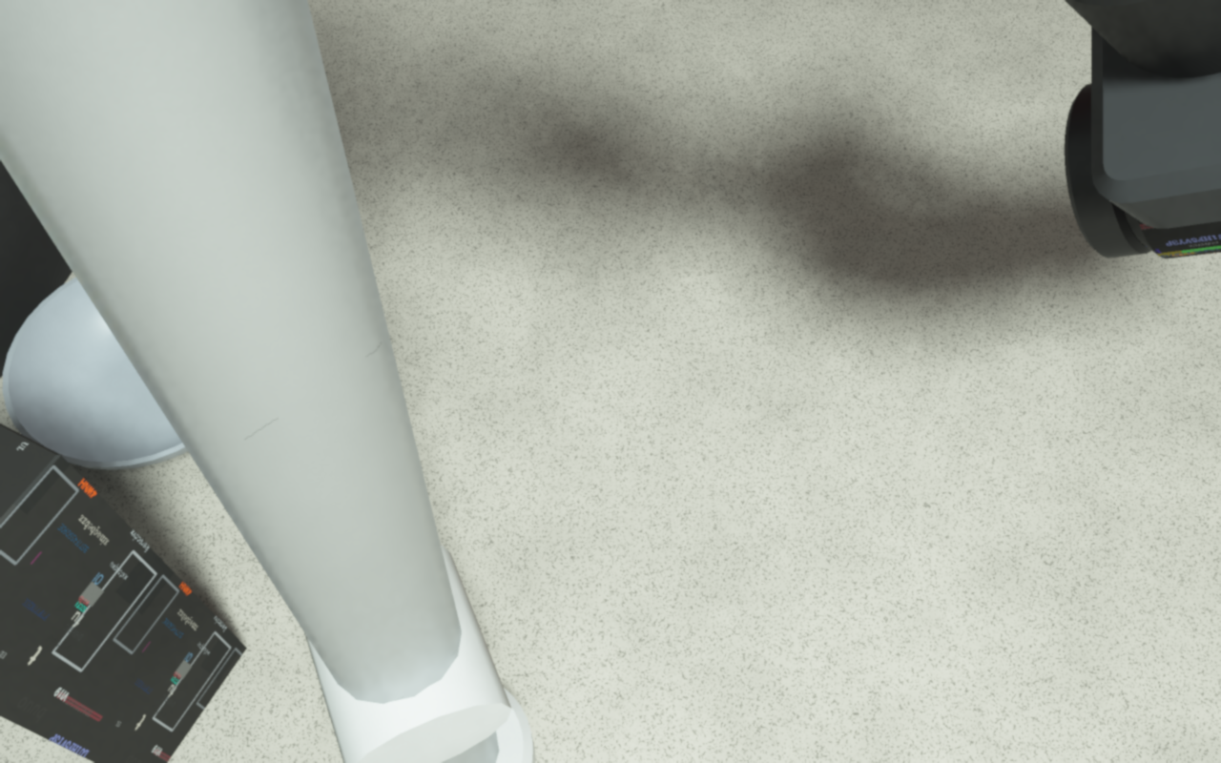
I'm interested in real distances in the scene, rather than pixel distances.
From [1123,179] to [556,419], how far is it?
1.264 ft

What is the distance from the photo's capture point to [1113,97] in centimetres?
24.3

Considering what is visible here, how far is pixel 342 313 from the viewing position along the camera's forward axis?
0.527 ft

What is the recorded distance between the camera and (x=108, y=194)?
120mm

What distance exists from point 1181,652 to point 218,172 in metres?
0.55

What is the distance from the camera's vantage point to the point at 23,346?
0.57 metres

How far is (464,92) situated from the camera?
2.372 feet

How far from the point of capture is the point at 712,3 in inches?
30.50

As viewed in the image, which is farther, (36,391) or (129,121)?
(36,391)

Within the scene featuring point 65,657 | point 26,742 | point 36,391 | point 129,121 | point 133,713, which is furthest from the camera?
point 36,391

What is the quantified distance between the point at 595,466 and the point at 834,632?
0.15 meters

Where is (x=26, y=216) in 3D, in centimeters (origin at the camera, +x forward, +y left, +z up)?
(58.8, 33.2, 9.4)

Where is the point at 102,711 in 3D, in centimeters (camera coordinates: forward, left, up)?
(42.0, 20.6, -13.4)

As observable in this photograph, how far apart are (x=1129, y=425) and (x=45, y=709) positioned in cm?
55.5

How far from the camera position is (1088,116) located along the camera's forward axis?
1.093 feet

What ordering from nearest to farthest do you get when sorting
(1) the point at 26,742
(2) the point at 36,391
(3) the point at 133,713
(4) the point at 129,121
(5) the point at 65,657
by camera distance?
(4) the point at 129,121 < (5) the point at 65,657 < (3) the point at 133,713 < (1) the point at 26,742 < (2) the point at 36,391

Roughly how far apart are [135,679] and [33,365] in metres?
0.23

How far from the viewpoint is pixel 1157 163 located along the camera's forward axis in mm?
234

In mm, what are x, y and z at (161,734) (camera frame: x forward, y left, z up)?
(472, 205, -161)

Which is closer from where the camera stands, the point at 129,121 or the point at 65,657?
the point at 129,121

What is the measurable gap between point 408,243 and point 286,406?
0.50 meters

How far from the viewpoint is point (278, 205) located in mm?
133

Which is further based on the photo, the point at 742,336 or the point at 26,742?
the point at 742,336
